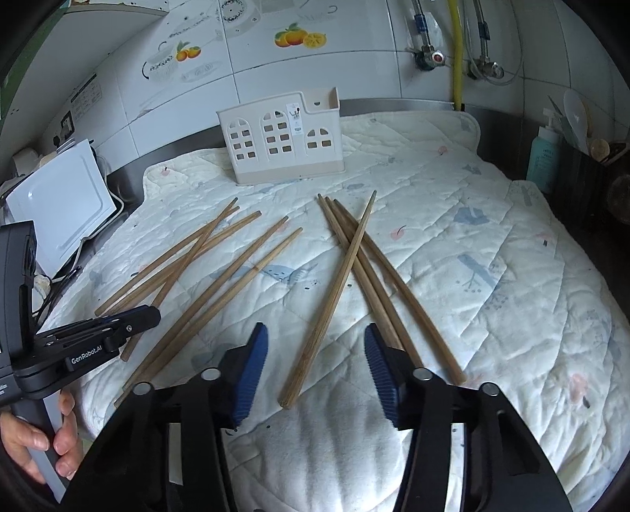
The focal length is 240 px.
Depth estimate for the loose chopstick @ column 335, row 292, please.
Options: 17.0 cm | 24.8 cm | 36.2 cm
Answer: 17.0 cm
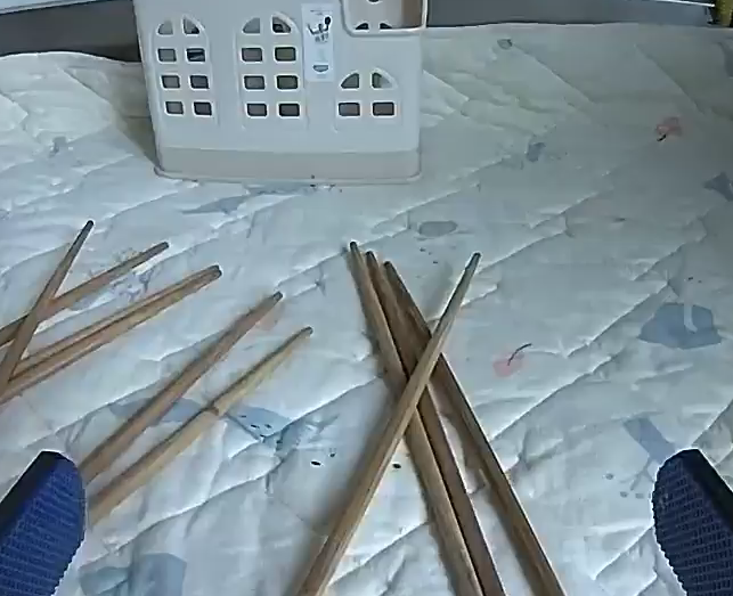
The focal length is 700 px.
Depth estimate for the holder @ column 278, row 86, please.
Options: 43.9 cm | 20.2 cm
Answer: 43.9 cm
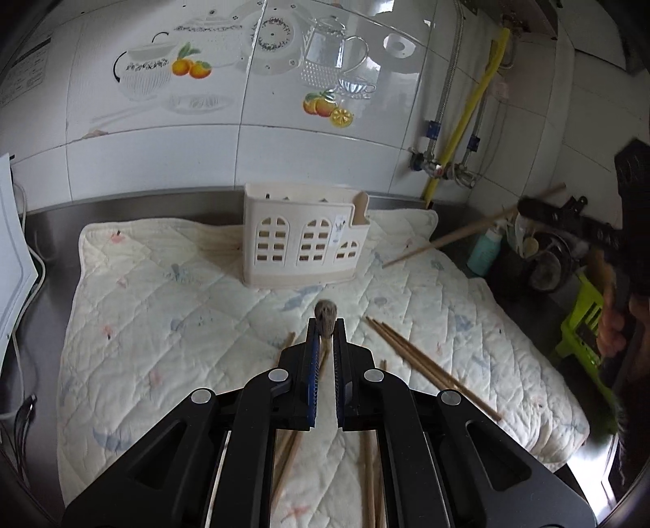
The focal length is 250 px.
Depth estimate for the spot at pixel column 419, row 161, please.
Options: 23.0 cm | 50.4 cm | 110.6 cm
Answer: 50.4 cm
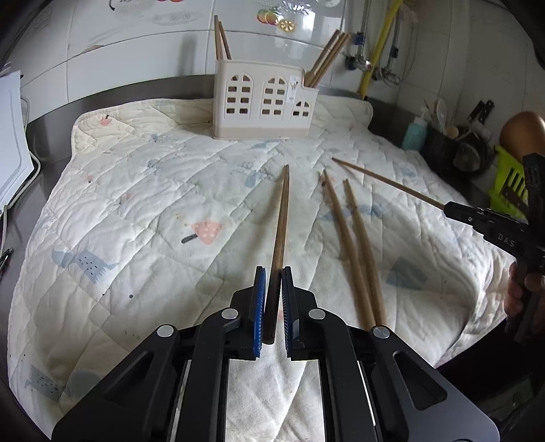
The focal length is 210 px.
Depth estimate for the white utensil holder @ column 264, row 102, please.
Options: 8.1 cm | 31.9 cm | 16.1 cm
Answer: 31.9 cm
